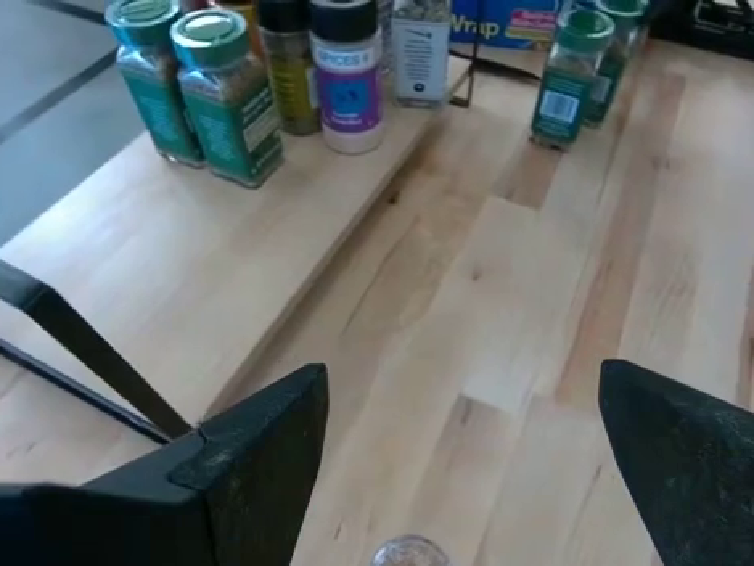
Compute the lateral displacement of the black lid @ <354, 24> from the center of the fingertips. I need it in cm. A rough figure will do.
5 cm to the left, approximately.
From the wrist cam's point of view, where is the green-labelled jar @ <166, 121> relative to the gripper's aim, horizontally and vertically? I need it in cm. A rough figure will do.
Needs 18 cm to the left and 5 cm up to point at the green-labelled jar @ <166, 121>.
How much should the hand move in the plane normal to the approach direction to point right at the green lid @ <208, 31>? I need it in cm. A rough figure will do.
Aligning the claw with the green lid @ <208, 31> in the gripper frame takes 13 cm to the left and 10 cm up.
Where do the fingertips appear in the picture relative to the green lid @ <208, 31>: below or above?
The fingertips appear below the green lid @ <208, 31> in the picture.
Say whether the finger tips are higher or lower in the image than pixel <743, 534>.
The finger tips are higher in the image.
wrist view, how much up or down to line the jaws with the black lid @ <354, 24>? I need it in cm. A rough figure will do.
10 cm up.
